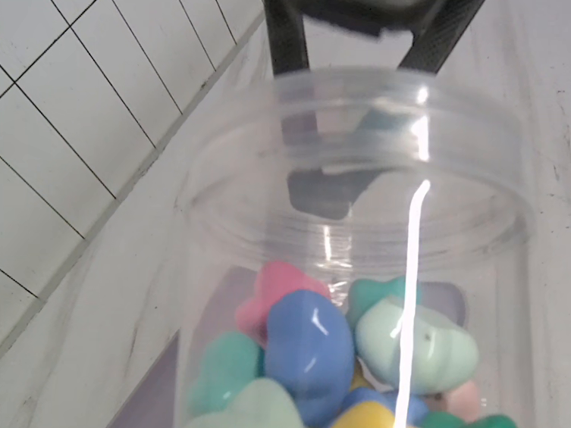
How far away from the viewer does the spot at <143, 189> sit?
approx. 57.5 cm
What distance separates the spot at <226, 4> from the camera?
approx. 71.2 cm
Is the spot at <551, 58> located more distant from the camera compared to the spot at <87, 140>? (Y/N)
N
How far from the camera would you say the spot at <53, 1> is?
approx. 54.0 cm
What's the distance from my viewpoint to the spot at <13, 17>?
approx. 51.5 cm
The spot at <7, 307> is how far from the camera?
approx. 53.5 cm
